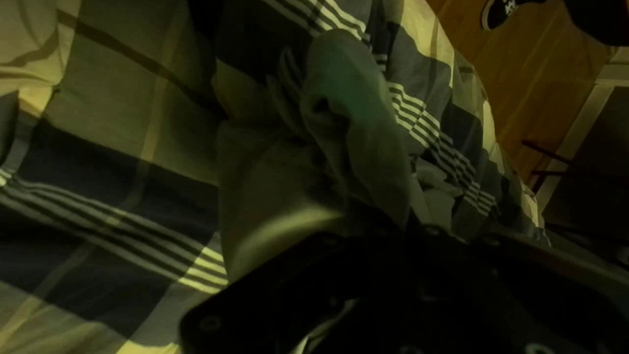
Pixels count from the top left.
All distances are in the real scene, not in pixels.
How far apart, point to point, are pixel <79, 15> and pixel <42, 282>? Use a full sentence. The real-world distance between pixel <79, 15> and pixel <42, 282> is approximately 19.7 cm.
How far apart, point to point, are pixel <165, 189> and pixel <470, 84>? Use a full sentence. The real-world distance between pixel <165, 189> and pixel <470, 84> is approximately 45.3 cm.
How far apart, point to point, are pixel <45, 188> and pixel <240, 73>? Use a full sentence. The real-world distance between pixel <45, 188> and pixel <240, 73> is approximately 16.9 cm.
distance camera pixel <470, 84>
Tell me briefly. Looking through the camera, pixel <470, 84> is about 54.0 cm away.
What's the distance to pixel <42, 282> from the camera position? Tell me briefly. The depth of pixel <42, 282> is 27.1 cm.
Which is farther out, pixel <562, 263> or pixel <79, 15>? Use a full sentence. Ranking pixel <562, 263> and pixel <79, 15> by depth, the farther comes out as pixel <79, 15>.
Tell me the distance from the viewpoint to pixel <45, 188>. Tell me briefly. The z-distance from the camera to pixel <45, 188> is 26.4 cm.
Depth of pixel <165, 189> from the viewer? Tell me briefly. The distance from the camera to pixel <165, 189> is 30.4 cm.
